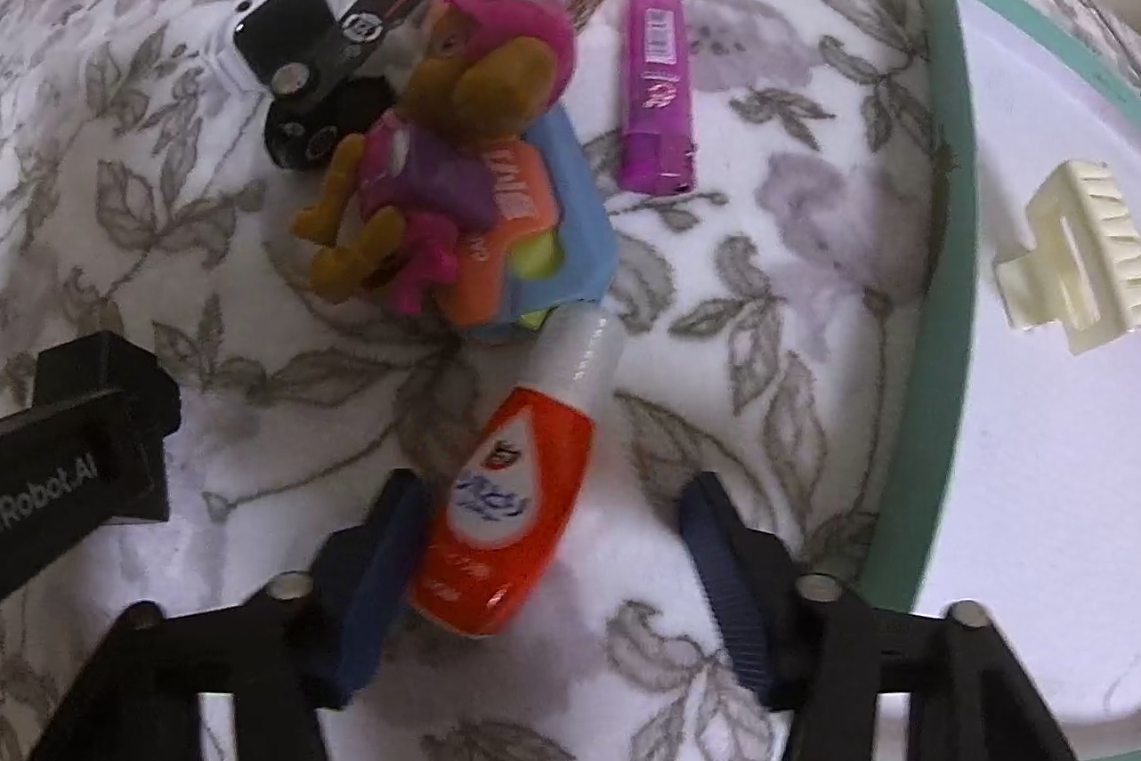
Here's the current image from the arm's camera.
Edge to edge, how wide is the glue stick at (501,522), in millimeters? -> That'd be about 22 millimetres.
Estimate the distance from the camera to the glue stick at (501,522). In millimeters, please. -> I'd estimate 101 millimetres.
